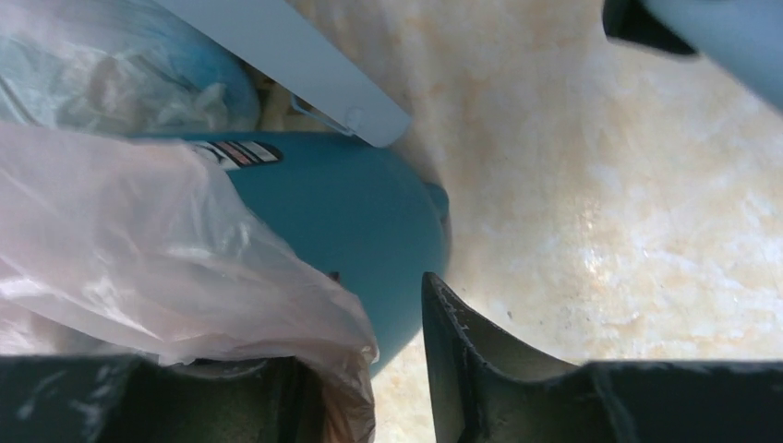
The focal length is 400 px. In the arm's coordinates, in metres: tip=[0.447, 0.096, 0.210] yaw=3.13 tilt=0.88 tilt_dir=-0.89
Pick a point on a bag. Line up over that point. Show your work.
Bag: at (113, 69)
Where the gripper would land: (539, 205)
Offset right in the image ≈ -0.249 m
Offset up in the image ≈ 0.094 m
Image right, in the arm's axes = (cos(yaw), sin(yaw)) = (cos(3.13), sin(3.13)) = (-1.000, 0.012)
Image up, in the arm's axes = (-sin(yaw), cos(yaw)) = (-0.012, -1.000)
Move = offset right × image right + offset up × image up = -0.249 × (-1.000, 0.012) + 0.094 × (-0.012, -1.000) = (0.248, -0.097) m
Goal = tip + move = (0.447, 0.096) + (0.248, -0.097) = (0.695, -0.001) m
Length of the move = √(0.248² + (-0.097)²) = 0.266 m
Already lined up (within 0.02 m)? 0.266 ≥ 0.02, so no
